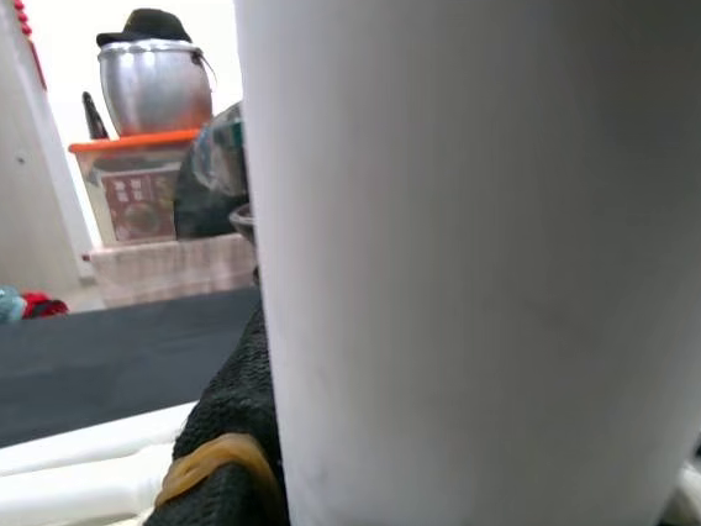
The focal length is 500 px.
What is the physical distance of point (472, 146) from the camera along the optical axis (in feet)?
0.15

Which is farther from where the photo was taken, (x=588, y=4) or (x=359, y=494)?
(x=359, y=494)

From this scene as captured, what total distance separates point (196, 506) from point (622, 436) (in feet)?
0.17

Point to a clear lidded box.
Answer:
(140, 185)

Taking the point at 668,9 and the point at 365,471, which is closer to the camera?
the point at 668,9

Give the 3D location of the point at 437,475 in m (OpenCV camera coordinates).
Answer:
(0.011, 0.026, 0.061)

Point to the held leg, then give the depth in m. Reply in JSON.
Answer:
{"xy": [490, 250], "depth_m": 0.049}

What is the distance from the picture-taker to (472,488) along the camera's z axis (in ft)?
0.20

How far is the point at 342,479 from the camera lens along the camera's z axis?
0.07 m

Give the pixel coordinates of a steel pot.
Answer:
(156,85)

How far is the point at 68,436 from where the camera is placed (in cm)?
40.3

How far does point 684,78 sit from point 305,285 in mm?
43

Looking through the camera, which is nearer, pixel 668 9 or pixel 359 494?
pixel 668 9

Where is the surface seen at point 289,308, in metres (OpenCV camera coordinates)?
(-0.008, 0.006, 0.064)

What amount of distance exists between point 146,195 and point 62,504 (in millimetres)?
953

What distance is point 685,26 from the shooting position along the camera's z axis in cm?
4.0

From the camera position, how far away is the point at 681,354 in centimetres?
5.4

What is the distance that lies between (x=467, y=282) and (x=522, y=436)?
20 mm

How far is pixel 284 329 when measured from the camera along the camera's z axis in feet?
0.22

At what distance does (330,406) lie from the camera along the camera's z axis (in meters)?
0.06
